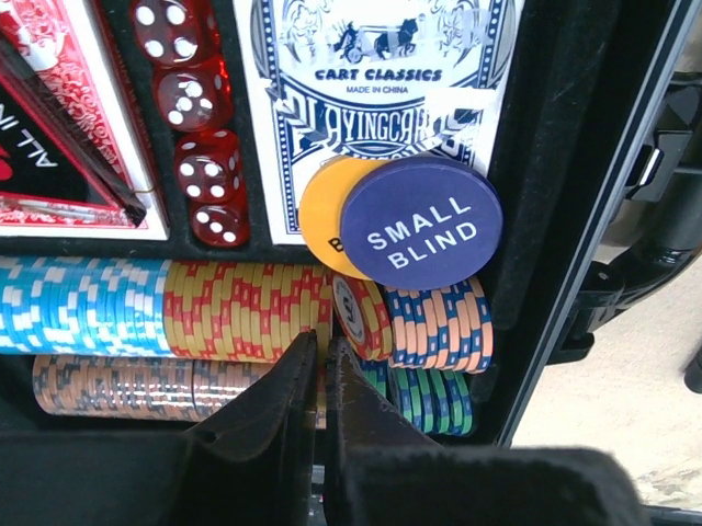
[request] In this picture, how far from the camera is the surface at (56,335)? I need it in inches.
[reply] It's 6.4 inches away.
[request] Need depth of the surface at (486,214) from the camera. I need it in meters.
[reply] About 0.131 meters.
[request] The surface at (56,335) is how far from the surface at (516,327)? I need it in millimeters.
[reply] Estimated: 157 millimeters.
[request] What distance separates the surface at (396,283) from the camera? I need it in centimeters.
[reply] Estimated at 15.2 centimeters.
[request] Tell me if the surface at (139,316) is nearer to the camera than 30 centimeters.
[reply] Yep.
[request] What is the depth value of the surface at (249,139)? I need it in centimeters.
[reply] Roughly 14.0 centimeters.
